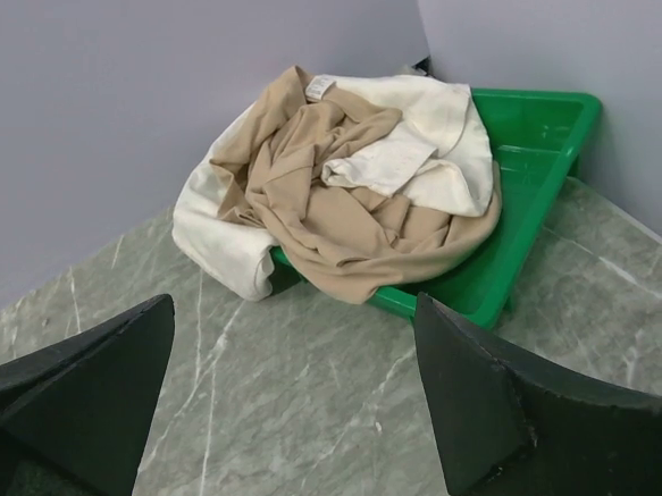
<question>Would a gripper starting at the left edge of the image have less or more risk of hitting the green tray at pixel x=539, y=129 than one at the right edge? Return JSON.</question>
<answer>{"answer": "less"}</answer>
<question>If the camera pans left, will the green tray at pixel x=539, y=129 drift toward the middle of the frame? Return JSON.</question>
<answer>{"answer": "no"}</answer>
